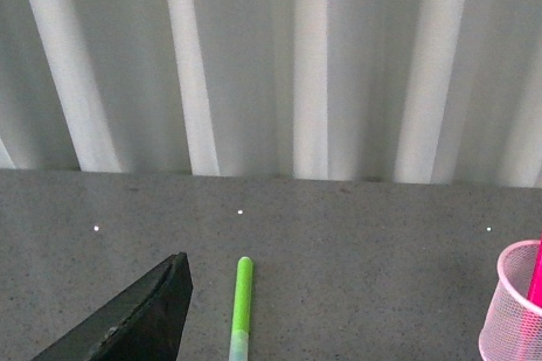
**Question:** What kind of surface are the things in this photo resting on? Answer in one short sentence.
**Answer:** They are on a dark grey, speckled flat surface.

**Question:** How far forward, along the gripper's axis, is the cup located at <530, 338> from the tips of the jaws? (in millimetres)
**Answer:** about 169 millimetres

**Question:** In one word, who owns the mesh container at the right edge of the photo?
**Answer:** Unknown

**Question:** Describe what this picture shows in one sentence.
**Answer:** A green stick-like object and a pink mesh container sit on a dark surface in front of pale vertical folds, with a black gripper part at the lower left.

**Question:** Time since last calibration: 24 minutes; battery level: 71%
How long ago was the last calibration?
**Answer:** 24 minutes ago

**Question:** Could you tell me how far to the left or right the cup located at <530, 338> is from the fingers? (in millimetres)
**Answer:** right 144 millimetres

